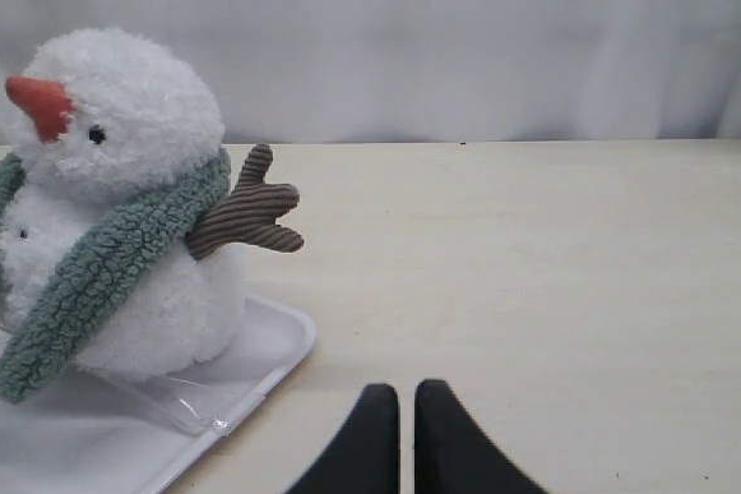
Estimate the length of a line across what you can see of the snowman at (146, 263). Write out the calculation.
Real size ~ 18.7 cm
Opposite edges: (138, 381), (161, 47)
Size in pixels = sqrt((161 - 138)**2 + (381 - 47)**2) = 335 px
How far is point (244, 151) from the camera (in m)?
0.692
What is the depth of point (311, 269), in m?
0.496
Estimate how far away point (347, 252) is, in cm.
51.9
